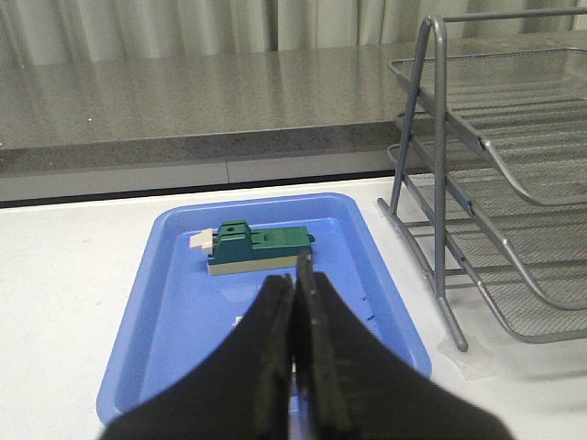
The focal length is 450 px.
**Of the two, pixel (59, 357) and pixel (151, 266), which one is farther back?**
pixel (151, 266)

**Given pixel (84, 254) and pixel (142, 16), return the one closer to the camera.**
pixel (84, 254)

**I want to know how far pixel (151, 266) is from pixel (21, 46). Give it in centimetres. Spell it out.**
one hundred two centimetres

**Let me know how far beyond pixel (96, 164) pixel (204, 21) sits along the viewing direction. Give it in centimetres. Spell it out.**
fifty-two centimetres

